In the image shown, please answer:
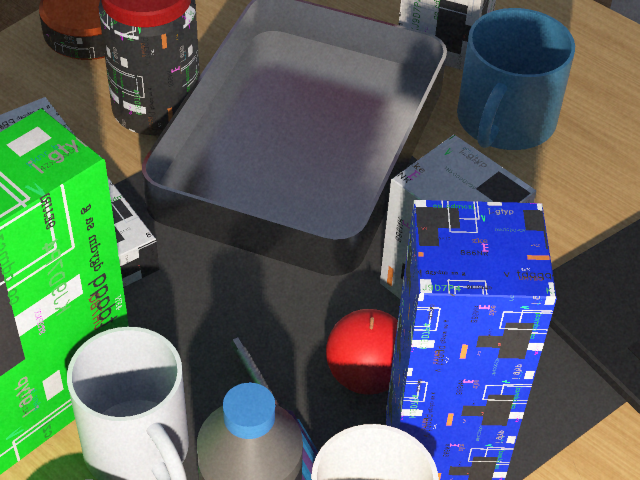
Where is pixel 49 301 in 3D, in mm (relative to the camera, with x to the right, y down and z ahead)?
(-166, 38, 749)

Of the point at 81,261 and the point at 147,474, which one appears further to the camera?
the point at 147,474

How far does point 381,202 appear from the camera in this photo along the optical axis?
95.5 cm

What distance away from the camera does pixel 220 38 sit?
3.691 feet

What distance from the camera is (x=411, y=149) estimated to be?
1.019 meters

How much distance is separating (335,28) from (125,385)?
0.417 metres

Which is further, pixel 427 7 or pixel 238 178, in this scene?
pixel 427 7

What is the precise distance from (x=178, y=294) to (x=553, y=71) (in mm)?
349

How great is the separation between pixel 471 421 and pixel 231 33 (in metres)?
0.463

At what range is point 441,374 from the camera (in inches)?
27.75

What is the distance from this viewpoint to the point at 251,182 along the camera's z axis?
1000mm

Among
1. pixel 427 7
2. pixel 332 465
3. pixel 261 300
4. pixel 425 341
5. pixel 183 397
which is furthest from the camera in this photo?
pixel 427 7

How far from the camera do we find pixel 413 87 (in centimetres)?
108.2

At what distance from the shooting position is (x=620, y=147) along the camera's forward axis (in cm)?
104.7

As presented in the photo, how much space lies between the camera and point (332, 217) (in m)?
0.977

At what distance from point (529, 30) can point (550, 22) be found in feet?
0.076

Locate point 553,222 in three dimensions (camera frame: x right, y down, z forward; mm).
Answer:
(189, -14, 988)
